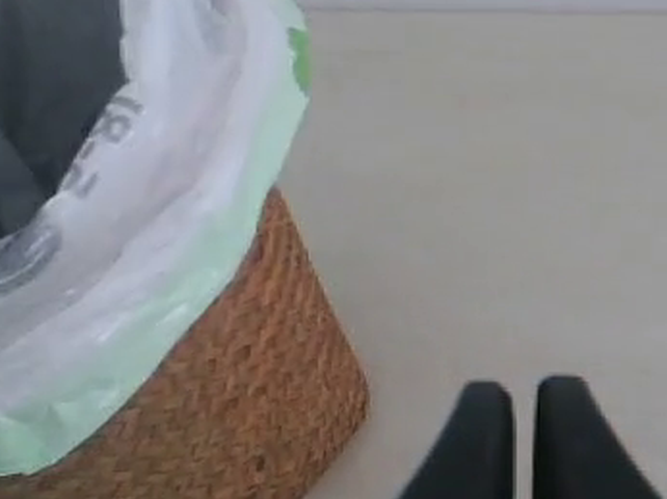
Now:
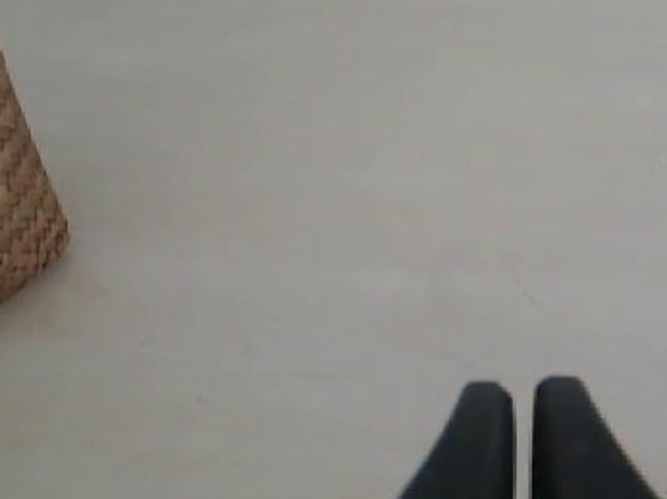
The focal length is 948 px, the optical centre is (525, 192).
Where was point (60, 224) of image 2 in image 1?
[363, 391]
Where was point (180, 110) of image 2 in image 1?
[444, 232]
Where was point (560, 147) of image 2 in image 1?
out of view
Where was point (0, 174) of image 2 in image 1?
[320, 378]
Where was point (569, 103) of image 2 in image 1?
out of view
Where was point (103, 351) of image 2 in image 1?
out of view
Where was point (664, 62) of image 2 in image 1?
out of view
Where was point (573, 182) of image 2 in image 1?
out of view
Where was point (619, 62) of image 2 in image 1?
out of view
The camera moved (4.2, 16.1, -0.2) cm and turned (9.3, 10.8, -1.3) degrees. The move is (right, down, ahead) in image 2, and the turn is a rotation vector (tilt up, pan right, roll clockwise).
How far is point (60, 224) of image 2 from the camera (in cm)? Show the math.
Match in image 1: (363, 391)
Lens distortion: small
With the camera's turn undone = (363, 391) rotated by (-9.3, -10.8, 1.3) degrees = (150, 569)
Disparity in y = 569 − 224 = 345 px
Pixels from centre = 569 − 192 = 377 px
Depth = (focal length × move down − pixels from centre × move ahead) ÷ disparity = (948 × 16.1 − 377 × (-0.2)) ÷ 345 = (15262.8 − (-75.4)) ÷ 345 = 15338.2 ÷ 345 = 44.5 cm
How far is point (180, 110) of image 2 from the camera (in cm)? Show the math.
Match in image 1: (444, 232)
Lens distortion: small
With the camera's turn undone = (444, 232) rotated by (-9.3, -10.8, 1.3) degrees = (252, 389)
Disparity in y = 389 − 110 = 279 px
Pixels from centre = 389 − 192 = 197 px
Depth = (focal length × move down − pixels from centre × move ahead) ÷ disparity = (948 × 16.1 − 197 × (-0.2)) ÷ 279 = (15262.8 − (-39.4)) ÷ 279 = 15302.2 ÷ 279 = 54.8 cm
